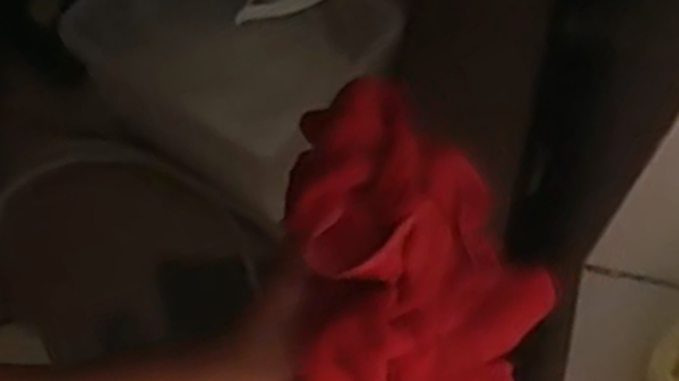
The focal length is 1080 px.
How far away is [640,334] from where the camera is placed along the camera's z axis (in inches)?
27.03

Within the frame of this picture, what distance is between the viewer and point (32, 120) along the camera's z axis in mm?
826

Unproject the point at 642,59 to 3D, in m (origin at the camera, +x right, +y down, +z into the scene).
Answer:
(0.222, -0.096, 0.808)

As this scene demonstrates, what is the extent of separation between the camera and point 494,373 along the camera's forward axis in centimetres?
50.3

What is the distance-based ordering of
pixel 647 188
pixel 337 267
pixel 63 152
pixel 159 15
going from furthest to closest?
pixel 63 152 > pixel 159 15 > pixel 647 188 > pixel 337 267

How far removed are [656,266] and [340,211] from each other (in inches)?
12.95

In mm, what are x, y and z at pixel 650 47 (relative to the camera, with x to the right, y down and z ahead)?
(226, -104, 802)

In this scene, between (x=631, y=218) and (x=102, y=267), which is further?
(x=102, y=267)

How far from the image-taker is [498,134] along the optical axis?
893 millimetres

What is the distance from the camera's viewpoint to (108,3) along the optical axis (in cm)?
72.5

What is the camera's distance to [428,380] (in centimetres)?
42.9

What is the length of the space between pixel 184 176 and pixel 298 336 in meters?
0.370

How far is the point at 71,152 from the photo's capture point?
31.91 inches

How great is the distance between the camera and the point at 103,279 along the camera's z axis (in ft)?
2.625

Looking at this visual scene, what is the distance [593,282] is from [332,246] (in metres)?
0.322

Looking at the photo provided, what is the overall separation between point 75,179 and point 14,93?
9.2 cm

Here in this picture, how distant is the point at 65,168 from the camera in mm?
809

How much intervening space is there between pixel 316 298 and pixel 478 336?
82 millimetres

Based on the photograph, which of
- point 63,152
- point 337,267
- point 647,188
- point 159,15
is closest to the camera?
point 337,267

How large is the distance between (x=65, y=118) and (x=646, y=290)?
1.437 ft

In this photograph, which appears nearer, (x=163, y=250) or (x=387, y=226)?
(x=387, y=226)

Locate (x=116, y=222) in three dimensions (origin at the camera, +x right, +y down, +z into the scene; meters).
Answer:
(-0.169, 0.024, 0.804)

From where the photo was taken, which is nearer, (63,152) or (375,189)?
(375,189)
